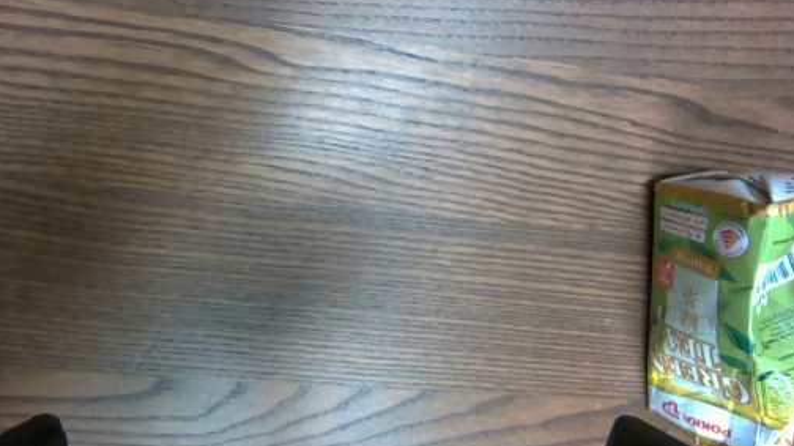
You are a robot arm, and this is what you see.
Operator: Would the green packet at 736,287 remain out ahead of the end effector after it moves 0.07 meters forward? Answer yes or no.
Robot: yes
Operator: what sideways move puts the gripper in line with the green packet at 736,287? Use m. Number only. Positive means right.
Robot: 0.183
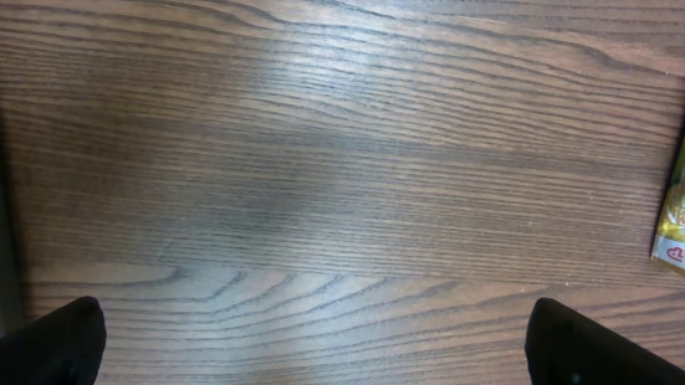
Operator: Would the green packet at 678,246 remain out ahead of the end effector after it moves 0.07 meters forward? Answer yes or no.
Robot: yes
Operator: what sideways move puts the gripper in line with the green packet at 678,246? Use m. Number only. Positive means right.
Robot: 0.248
